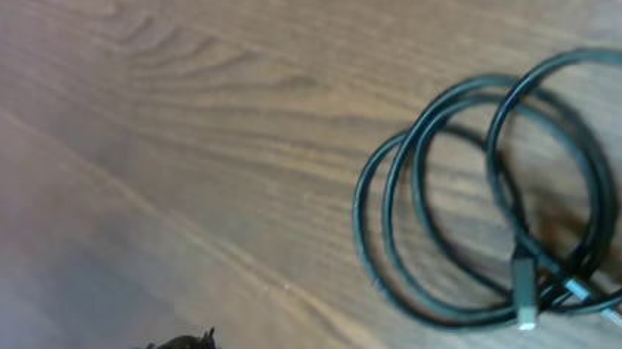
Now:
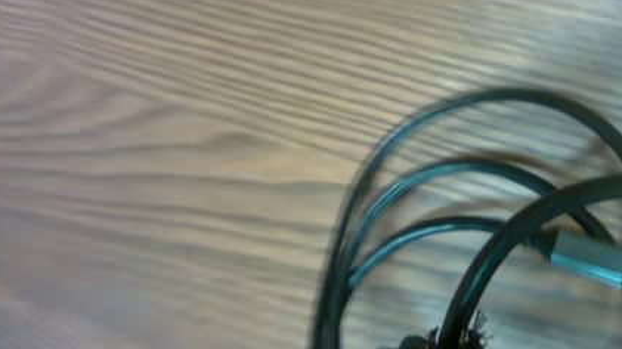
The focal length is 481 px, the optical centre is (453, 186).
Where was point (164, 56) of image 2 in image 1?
[251, 14]
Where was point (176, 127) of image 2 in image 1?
[258, 71]
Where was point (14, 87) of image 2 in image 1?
[145, 38]
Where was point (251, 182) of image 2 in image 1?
[311, 116]
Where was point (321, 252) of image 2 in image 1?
[360, 172]
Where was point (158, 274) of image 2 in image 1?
[242, 185]
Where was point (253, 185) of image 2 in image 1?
[312, 118]
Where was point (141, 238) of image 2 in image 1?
[231, 157]
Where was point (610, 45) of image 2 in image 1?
[590, 9]
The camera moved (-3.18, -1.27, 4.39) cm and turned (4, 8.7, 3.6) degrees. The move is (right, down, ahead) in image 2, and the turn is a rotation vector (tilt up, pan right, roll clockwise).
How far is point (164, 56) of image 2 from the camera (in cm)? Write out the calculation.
Match in image 1: (251, 14)
Lens distortion: small
Without the rotation = (251, 14) rotated by (-4, -8.7, -3.6) degrees = (154, 55)
Parallax in x = 154 - 164 = -10 px
Pixels from centre = 154 - 453 = -299 px
Depth = (focal length × move right - pixels from centre × move ahead) / parallax = (481 × (-3.18) - (-299) × 4.39) / (-10) = (-1529.58 - (-1312.61)) / (-10) = -216.97 / (-10) = 21.7 cm
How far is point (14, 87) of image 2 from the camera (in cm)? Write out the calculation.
Match in image 1: (145, 38)
Lens distortion: too large to triangulate
Depth by eye ≈ 24.4 cm
